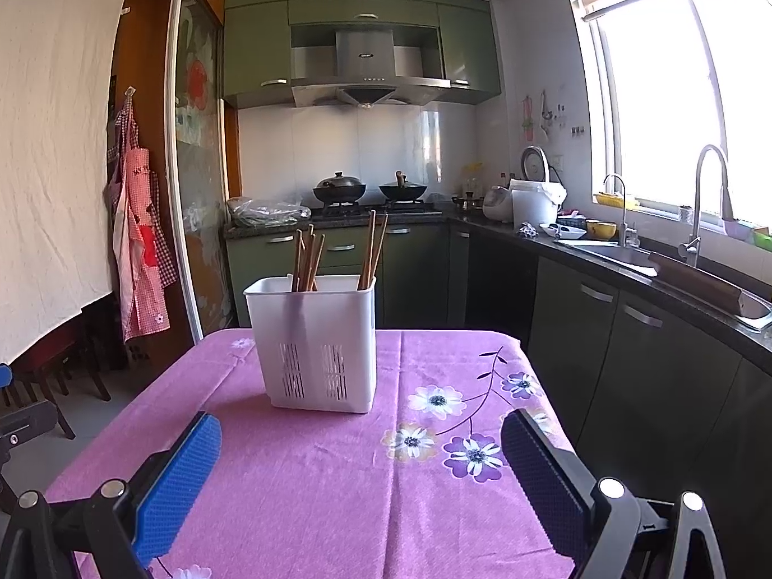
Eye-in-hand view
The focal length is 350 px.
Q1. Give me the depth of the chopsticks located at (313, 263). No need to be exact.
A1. approximately 0.35 metres

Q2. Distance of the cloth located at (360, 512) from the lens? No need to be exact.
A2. approximately 0.28 metres

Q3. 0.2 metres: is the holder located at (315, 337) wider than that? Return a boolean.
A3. false

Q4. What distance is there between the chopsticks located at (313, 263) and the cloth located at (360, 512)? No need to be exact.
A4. approximately 0.24 metres

